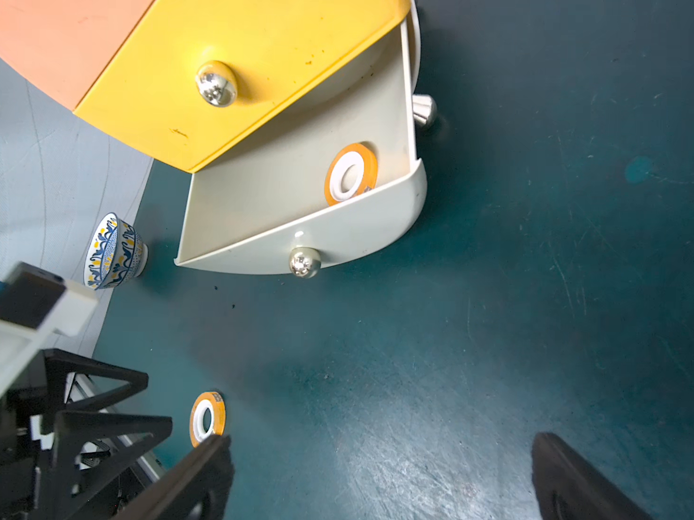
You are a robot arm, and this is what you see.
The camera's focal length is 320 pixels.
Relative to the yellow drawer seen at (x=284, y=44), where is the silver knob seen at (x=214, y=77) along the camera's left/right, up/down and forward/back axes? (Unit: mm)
42 mm to the left, 16 mm down, 4 mm forward

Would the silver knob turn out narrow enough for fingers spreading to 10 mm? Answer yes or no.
no

